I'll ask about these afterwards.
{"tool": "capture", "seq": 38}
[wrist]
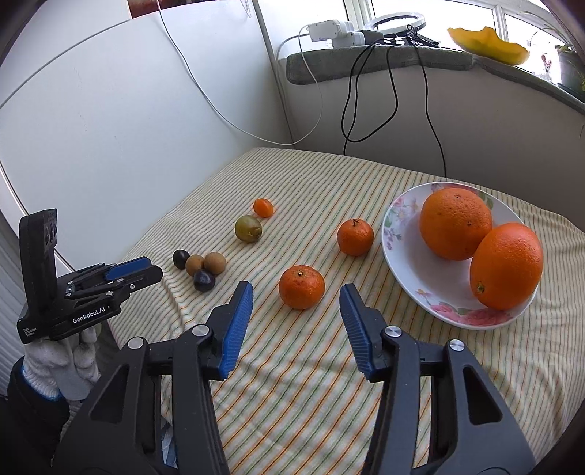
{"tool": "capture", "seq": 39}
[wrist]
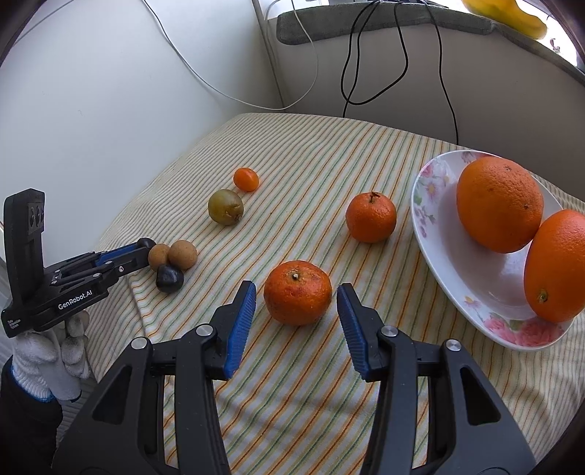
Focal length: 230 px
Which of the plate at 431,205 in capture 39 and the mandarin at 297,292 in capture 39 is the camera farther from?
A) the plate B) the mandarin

A)

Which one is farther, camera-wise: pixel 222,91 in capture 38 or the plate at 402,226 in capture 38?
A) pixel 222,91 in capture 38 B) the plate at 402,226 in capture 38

A)

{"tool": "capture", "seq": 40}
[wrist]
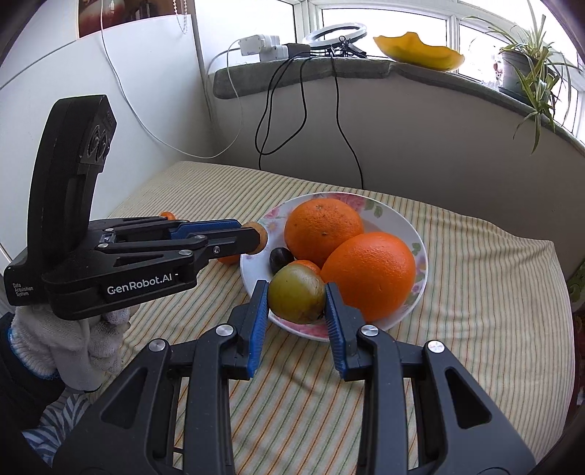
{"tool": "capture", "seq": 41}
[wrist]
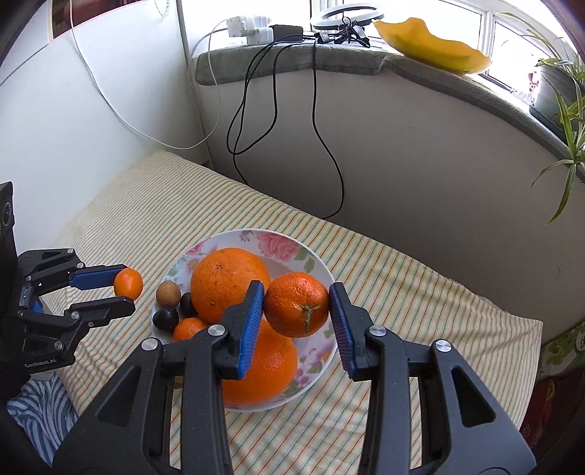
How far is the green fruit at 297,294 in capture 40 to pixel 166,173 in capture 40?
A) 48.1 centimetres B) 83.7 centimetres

A)

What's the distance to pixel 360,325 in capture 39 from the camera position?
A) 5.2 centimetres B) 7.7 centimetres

B)

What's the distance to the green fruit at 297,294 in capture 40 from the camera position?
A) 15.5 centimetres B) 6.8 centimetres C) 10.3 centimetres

C)

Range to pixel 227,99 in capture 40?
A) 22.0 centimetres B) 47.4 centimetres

B)

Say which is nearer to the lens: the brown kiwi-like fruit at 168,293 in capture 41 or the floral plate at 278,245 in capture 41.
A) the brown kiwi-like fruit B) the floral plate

A)

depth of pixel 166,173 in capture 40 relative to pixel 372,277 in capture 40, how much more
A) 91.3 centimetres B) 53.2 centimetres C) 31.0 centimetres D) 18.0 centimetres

C)

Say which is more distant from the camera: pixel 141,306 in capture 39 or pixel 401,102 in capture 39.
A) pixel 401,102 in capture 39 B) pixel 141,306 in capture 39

A)

